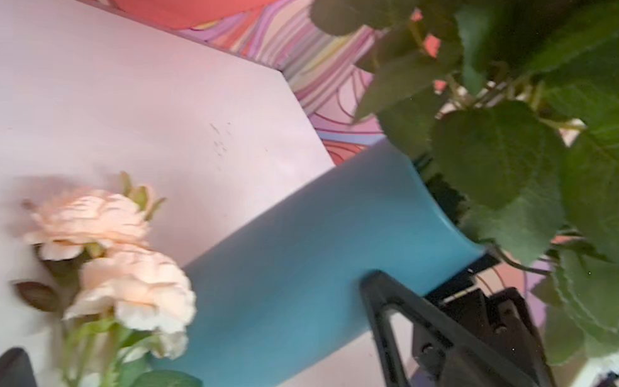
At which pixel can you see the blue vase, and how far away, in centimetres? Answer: [289, 286], 25.1 cm
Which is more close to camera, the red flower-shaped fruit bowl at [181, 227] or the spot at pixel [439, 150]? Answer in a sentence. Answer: I can't spot any red flower-shaped fruit bowl.
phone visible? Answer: No
